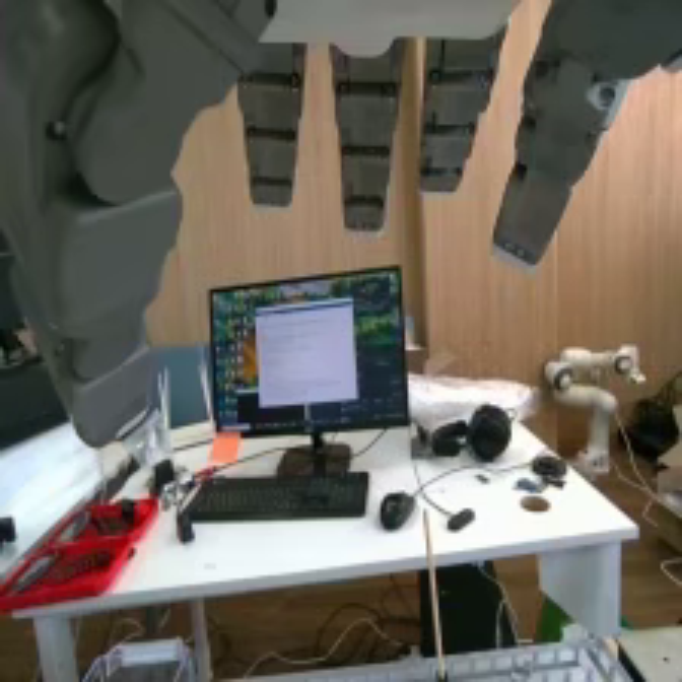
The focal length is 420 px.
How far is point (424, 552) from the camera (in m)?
0.796
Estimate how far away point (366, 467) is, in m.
1.129
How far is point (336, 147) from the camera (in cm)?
274.3
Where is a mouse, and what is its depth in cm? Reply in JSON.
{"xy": [397, 506], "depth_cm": 88.2}
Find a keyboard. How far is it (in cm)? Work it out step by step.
Position in the image: (293, 497)
Endpoints: (189, 502), (366, 494)
Size in the image = sqrt((366 - 189)**2 + (502 - 494)**2) = 177 px
Actual size ~ 43.6 cm
Depth = focal length * actual size / size in the image = 420 * 43.6 / 177 = 103.5 cm
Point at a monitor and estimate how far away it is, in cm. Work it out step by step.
Position in the image: (324, 354)
Endpoints: (215, 378), (403, 365)
Size in the image = sqrt((403 - 215)**2 + (378 - 365)**2) = 188 px
Actual size ~ 52.4 cm
Depth = focal length * actual size / size in the image = 420 * 52.4 / 188 = 117.1 cm
